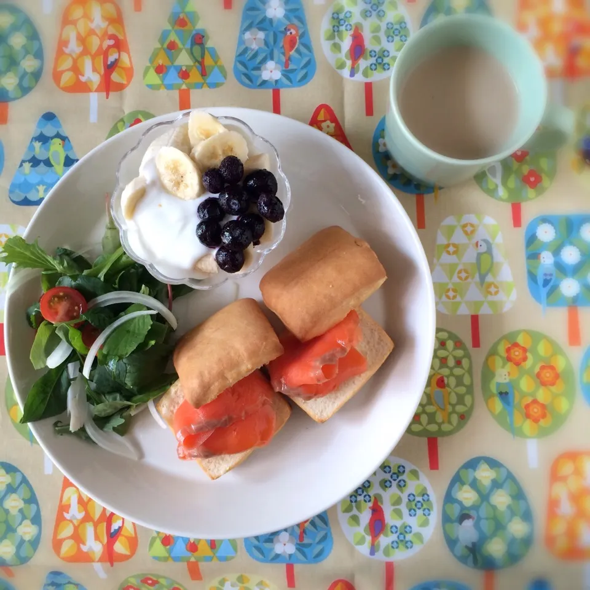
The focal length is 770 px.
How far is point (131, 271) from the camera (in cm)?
45.3
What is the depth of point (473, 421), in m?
0.468
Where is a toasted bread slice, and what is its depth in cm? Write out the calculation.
Pixel: (223, 460)
Edges: (158, 412), (276, 432)
Apparent span = √((276 - 158)² + (432 - 412)²) = 120 px
True span ≈ 7.0 cm
Depth = focal length · true span / apparent span = 770 · 7.0 / 120 = 44.9 cm
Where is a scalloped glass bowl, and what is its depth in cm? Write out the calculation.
Pixel: (133, 172)
Edges: (117, 173), (285, 225)
Apparent span = √((285 - 117)² + (225 - 173)²) = 176 px
True span ≈ 9.8 cm
Depth = focal length · true span / apparent span = 770 · 9.8 / 176 = 42.9 cm
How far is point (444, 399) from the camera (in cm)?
46.8
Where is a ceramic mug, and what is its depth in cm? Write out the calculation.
Pixel: (520, 75)
Edges: (385, 134), (544, 73)
Apparent span = √((544 - 385)² + (134 - 73)²) = 170 px
True span ≈ 9.2 cm
Depth = focal length · true span / apparent span = 770 · 9.2 / 170 = 41.7 cm
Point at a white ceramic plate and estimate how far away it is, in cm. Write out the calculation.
Pixel: (303, 440)
Edges: (155, 526), (355, 157)
Apparent span = √((355 - 155)² + (526 - 157)²) = 420 px
True span ≈ 24.5 cm
Depth = focal length · true span / apparent span = 770 · 24.5 / 420 = 44.9 cm
